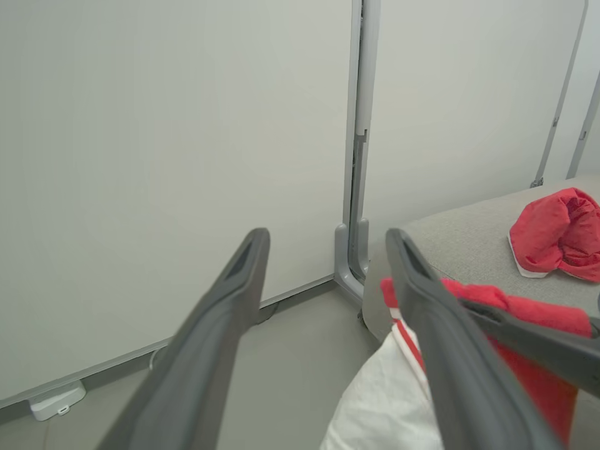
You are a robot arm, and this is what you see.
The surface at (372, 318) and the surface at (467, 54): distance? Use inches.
31.3 in
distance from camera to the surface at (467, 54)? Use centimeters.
81.9 cm
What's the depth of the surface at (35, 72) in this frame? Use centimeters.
46.1 cm
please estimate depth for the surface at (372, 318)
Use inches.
25.4 in
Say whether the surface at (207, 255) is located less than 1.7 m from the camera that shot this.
yes
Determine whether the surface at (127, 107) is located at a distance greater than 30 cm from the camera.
yes
